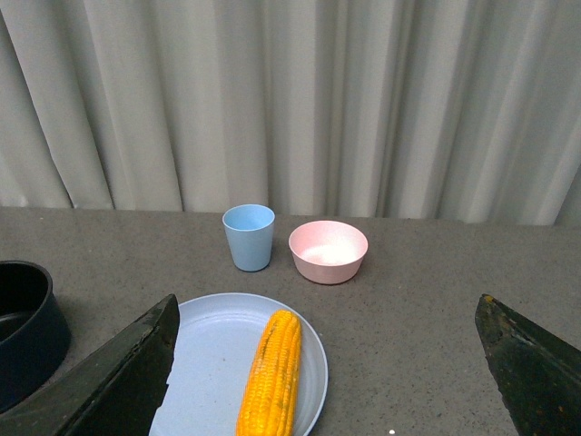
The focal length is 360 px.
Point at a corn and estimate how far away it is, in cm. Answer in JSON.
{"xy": [269, 401], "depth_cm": 31.8}
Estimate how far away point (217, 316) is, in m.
0.46
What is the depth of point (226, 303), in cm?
46.9
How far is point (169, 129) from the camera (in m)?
0.66
